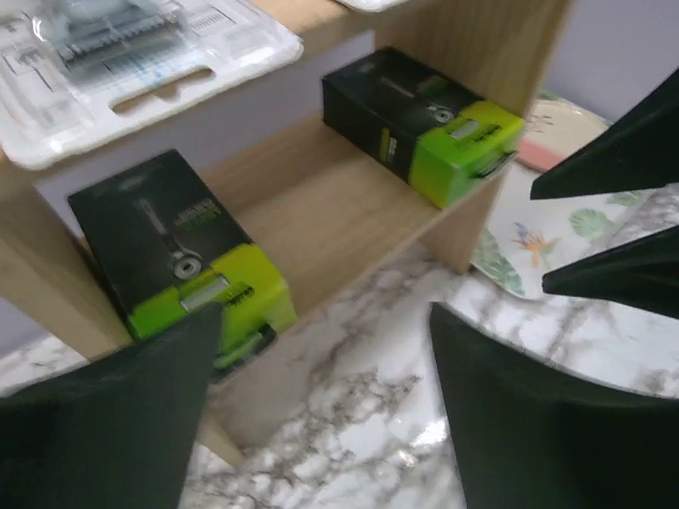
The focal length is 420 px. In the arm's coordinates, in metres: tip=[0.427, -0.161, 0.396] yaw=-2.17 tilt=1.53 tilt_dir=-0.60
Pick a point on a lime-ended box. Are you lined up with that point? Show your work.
Lime-ended box: at (441, 137)
Spot straight below the gripper: (337, 490)
Gap right in the picture ≈ 0.095 m
Gap up in the picture ≈ 0.237 m
Picture right, in the arm's axes = (cos(yaw), sin(yaw)) = (cos(-2.17), sin(-2.17)) = (-0.564, -0.826)
Picture up, in the arm's axes = (-sin(yaw), cos(yaw)) = (0.826, -0.564)
Move = gap right × picture right + gap up × picture up = 0.095 × (-0.564, -0.826) + 0.237 × (0.826, -0.564) = (0.142, -0.212) m
New position = tip + move = (0.427, -0.161) + (0.142, -0.212) = (0.569, -0.373) m
Length of the move = √(0.142² + (-0.212)²) = 0.255 m
Lined up (within 0.02 m)? 0.255 ≥ 0.02, so no
